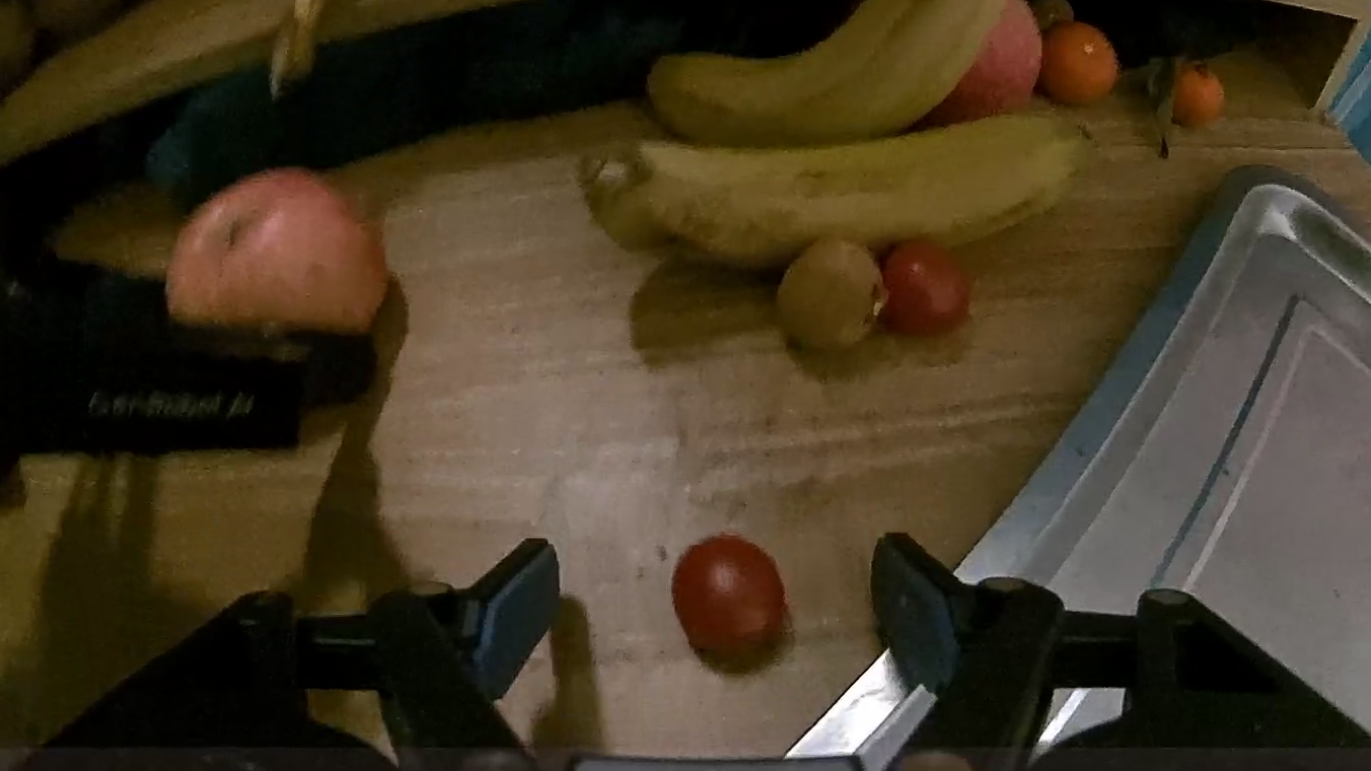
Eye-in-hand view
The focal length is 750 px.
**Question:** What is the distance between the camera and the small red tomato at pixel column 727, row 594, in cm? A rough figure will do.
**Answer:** 15 centimetres

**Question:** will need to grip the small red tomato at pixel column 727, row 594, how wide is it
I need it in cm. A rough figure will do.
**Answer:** 2 centimetres

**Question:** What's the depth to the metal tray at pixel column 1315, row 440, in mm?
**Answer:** 174 millimetres

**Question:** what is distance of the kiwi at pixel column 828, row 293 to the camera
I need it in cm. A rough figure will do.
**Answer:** 19 centimetres

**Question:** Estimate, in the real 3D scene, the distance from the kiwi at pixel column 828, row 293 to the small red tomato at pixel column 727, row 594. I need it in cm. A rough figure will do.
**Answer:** 8 centimetres

